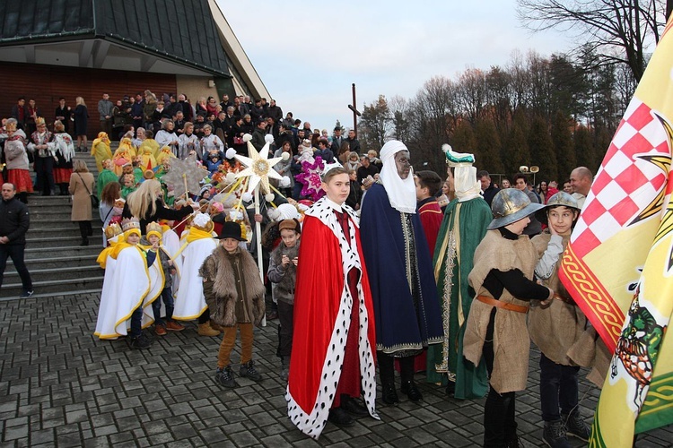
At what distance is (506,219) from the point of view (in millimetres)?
3537

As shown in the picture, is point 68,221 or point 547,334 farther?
point 68,221

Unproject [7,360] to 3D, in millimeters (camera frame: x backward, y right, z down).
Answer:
(-6059, -3948, 1643)

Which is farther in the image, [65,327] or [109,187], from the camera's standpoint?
[109,187]

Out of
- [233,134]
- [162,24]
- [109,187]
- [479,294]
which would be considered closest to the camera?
[479,294]

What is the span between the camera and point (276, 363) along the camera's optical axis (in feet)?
19.6

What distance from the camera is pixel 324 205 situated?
4.42 m

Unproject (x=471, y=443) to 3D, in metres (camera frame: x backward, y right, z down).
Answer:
(-3.97, 1.06, 1.73)

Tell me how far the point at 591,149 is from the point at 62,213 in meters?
38.0

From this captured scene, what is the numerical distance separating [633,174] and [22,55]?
23.6 m

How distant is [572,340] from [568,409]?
676mm

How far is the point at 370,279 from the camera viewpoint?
4715mm

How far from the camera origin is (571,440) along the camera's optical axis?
402cm

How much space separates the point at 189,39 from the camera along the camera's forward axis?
22.5m

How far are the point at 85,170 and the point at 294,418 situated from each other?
381 inches

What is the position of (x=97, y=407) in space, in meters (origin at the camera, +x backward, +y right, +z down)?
(-4.76, -2.25, 1.73)

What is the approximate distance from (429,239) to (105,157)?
35.5ft

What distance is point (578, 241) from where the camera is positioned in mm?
2469

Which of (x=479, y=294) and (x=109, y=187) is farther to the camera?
(x=109, y=187)

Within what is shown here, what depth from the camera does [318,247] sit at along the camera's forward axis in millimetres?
4227

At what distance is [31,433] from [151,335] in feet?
9.30

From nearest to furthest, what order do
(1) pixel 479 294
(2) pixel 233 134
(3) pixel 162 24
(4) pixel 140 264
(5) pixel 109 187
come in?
(1) pixel 479 294 < (4) pixel 140 264 < (5) pixel 109 187 < (2) pixel 233 134 < (3) pixel 162 24

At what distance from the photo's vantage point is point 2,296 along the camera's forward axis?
934cm
